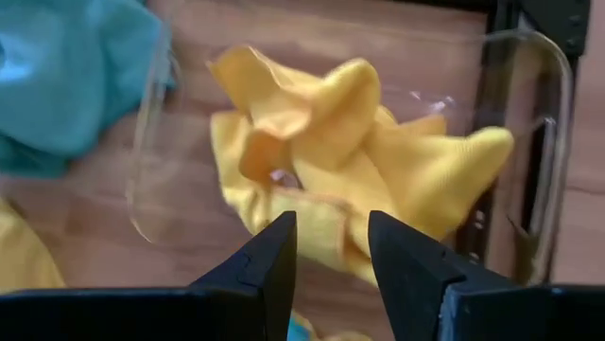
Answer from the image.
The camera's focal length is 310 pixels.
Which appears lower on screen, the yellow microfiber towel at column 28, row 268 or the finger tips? the yellow microfiber towel at column 28, row 268
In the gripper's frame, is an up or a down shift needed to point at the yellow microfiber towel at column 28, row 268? down
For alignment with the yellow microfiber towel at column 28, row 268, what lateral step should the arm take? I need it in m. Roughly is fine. 0.26 m left
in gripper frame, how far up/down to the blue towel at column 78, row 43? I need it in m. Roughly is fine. 0.07 m up
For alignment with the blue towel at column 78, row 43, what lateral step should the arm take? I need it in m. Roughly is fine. 0.22 m left
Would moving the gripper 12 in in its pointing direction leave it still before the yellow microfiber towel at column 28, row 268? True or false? false
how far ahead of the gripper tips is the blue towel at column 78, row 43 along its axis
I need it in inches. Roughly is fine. roughly 8 in
